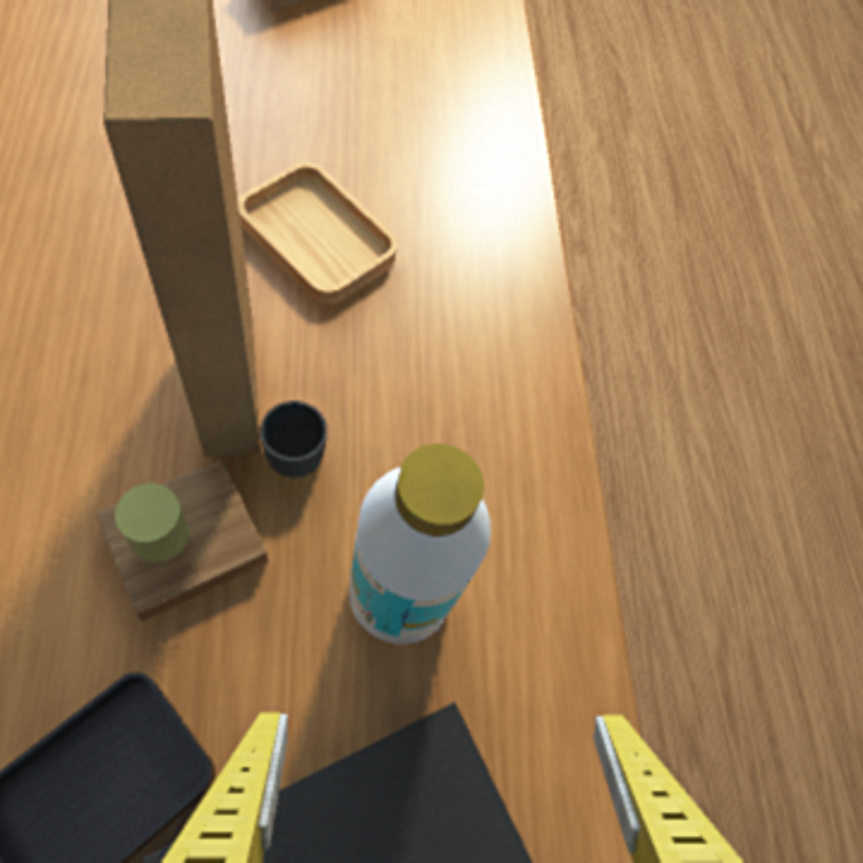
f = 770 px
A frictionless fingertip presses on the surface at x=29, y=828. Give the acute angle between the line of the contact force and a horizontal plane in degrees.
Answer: 90
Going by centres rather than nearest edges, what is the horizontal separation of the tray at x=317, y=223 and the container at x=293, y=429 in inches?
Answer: 6
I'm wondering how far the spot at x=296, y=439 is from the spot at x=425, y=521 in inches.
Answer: 7
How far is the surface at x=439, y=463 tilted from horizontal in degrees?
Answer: 0
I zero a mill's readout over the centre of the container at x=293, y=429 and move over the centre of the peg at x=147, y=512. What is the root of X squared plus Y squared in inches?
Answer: 3
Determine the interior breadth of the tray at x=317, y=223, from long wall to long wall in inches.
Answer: 2
